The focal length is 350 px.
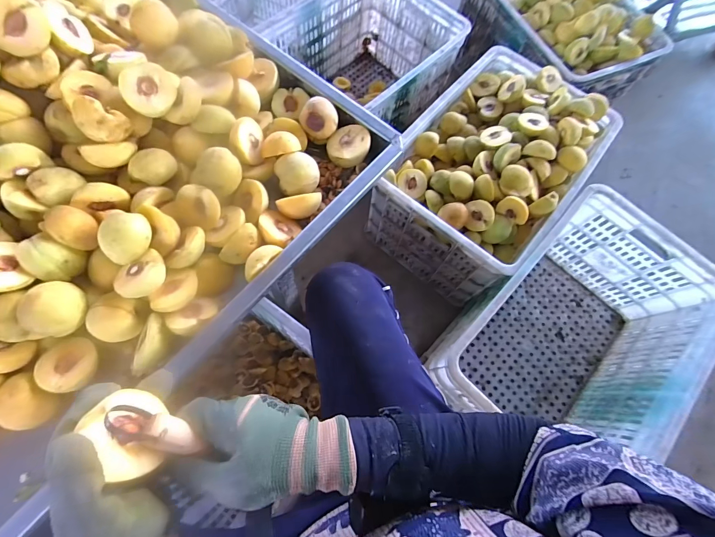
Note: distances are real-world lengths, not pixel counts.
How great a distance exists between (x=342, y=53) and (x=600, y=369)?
1.13m

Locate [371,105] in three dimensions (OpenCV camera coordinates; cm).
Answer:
(3.0, -35.4, 75.3)

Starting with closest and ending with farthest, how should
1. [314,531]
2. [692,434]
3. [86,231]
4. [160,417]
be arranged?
[160,417] < [314,531] < [86,231] < [692,434]

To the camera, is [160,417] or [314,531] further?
[314,531]

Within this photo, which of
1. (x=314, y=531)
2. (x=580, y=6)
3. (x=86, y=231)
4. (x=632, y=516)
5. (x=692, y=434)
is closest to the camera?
(x=632, y=516)

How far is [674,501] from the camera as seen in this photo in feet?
0.62

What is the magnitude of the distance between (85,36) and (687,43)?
5.875ft

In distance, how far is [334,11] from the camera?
36.39 inches

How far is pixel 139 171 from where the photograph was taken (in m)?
0.44

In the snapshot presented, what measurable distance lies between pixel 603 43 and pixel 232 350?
3.856 ft

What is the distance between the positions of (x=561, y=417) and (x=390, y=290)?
1.899 ft

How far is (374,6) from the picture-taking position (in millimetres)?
996

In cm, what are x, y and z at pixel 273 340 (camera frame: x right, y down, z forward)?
(-19.7, 16.8, 80.7)

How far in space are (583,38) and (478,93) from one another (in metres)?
0.29

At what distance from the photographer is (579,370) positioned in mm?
831

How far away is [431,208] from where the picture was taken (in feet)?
2.29

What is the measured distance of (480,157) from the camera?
714 mm

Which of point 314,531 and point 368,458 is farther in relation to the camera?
point 314,531

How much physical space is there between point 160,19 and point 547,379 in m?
1.01

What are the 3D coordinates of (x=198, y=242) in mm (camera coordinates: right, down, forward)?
(-200, -33, 436)

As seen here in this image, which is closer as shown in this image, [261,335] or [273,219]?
[273,219]

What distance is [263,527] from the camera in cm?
39.1

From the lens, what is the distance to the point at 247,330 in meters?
0.80
